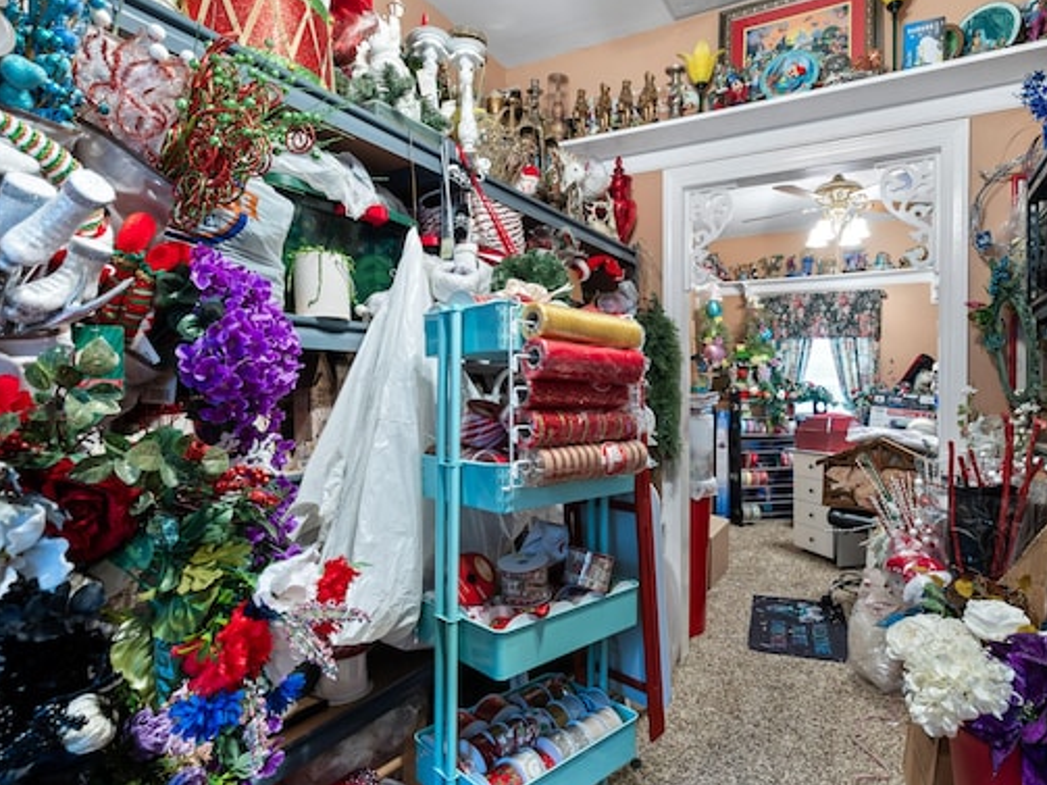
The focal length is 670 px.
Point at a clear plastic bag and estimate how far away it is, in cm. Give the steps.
Pixel: (873, 631)
Opposite edges: (871, 569), (877, 688)
Span in the image = √((877 − 871)² + (688 − 569)²) = 119 px
True span ≈ 44.4 cm
Depth = focal length × true span ÷ span in the image = 670 × 44.4 ÷ 119 = 250.0 cm
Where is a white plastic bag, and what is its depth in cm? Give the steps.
Pixel: (377, 467)
Opposite edges: (365, 642), (411, 230)
Span in the image = √((411 − 365)² + (642 − 230)²) = 415 px
True span ≈ 80.9 cm
Depth = focal length × true span ÷ span in the image = 670 × 80.9 ÷ 415 = 130.6 cm
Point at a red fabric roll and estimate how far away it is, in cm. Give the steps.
Pixel: (581, 361)
Opposite edges: (525, 357), (644, 367)
Span in the image = √((644 − 525)² + (367 − 357)²) = 119 px
True span ≈ 22.5 cm
Depth = focal length × true span ÷ span in the image = 670 × 22.5 ÷ 119 = 126.7 cm
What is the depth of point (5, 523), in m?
0.57
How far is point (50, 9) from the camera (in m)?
0.76
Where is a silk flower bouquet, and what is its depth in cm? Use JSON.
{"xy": [1033, 702], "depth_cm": 104.0}
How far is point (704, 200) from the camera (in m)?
2.64
